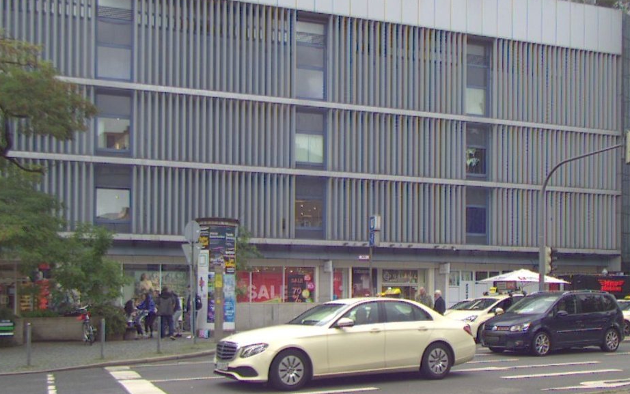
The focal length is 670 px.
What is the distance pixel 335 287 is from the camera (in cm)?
4310

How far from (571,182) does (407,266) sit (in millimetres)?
12374

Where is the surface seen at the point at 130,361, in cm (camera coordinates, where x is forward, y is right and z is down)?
(1460, -406, 349)

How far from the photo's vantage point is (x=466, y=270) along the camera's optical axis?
44890 millimetres

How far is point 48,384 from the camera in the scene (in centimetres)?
1084

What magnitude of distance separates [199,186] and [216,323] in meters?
19.3

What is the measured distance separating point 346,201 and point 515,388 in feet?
103

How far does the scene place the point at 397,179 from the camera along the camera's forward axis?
42084mm

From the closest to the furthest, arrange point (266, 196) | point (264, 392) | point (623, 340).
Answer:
point (264, 392) → point (623, 340) → point (266, 196)

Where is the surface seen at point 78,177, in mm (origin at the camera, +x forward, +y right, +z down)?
(37148, -12833, -924)

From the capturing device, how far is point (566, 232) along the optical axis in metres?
45.5

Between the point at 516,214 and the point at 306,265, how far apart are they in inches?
598

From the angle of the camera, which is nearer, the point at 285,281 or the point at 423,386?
the point at 423,386

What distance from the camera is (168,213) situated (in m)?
38.2

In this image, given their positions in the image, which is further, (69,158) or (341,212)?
(341,212)

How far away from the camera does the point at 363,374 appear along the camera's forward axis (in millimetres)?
11520

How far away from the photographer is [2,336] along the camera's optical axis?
62.0 ft

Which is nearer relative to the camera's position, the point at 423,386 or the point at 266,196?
the point at 423,386

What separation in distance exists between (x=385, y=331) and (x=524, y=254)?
36001 millimetres

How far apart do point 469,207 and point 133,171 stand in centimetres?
2115

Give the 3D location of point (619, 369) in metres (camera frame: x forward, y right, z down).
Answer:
(12.63, 5.89, 3.18)

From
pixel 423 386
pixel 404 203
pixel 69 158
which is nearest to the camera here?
pixel 423 386

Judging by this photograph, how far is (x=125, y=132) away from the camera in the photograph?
40.1 m
